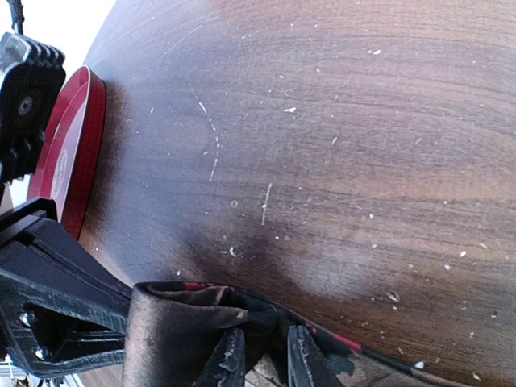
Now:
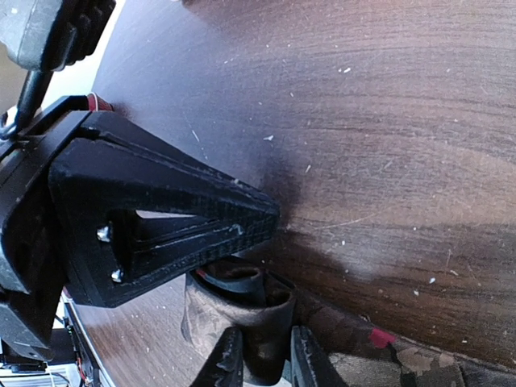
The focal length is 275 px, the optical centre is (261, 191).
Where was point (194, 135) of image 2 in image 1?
[201, 107]
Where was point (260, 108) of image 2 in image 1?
[282, 81]
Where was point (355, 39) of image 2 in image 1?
[386, 26]
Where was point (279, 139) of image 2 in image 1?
[302, 111]
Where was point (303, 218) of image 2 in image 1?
[327, 190]
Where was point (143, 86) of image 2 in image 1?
[142, 60]
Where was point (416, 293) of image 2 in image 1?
[447, 267]
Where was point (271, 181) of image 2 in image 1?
[291, 152]
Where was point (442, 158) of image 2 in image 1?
[470, 137]
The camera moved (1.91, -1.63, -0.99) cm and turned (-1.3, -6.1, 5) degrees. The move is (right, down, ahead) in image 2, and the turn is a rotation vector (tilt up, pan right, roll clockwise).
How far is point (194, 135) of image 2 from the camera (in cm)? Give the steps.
Match in image 1: (201, 107)
Lens distortion: small
Without the rotation = (201, 107) rotated by (1.3, 6.1, -5) degrees = (224, 106)
Shift in x = 224 - 194 = 30 px
Pixels from centre = 224 - 261 = -37 px
Depth = (focal length * move right - pixels from centre * move ahead) / shift = (275 * 1.91 - (-37) * (-0.99)) / 30 = (525.25 - 36.63) / 30 = 488.62 / 30 = 16.3 cm
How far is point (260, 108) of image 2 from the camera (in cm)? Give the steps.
Match in image 1: (282, 81)
Lens distortion: too large to triangulate
Depth: about 13.4 cm
